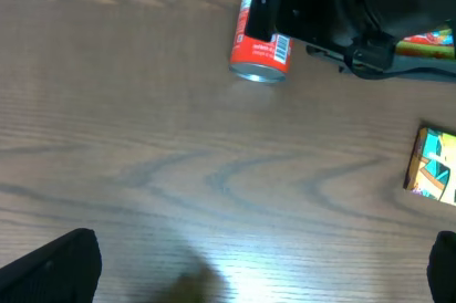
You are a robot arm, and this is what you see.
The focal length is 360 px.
Q1. How far is the red can beyond where the jaws currently end, along the gripper axis? (Unit: inches)
A1. 12.0

